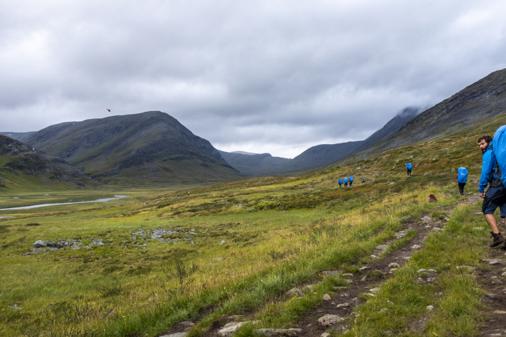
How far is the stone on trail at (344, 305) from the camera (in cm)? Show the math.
Endpoints: (336, 306), (349, 304)
Real size: about 33.3 cm
Apparent size = sqrt((349 - 336)^2 + (306 - 304)^2) = 13 px
Focal length: about 250 px
Distance from the camera = focal length * real size / apparent size = 250 * 33.3 / 13 = 640.4 cm
